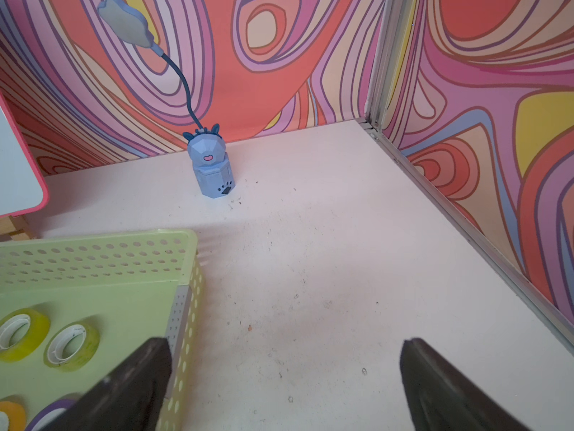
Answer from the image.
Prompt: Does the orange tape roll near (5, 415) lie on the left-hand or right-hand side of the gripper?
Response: Should be left.

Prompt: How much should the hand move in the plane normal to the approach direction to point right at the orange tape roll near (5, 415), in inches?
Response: Move 10.6in left and 6.7in down.

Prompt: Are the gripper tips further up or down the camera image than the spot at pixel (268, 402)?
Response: In the camera image, the gripper tips appear further up.

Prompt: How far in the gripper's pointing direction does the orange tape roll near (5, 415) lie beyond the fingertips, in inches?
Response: Approx. 2.3in.

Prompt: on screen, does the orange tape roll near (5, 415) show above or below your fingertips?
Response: The orange tape roll near (5, 415) appears below the fingertips in the photo.

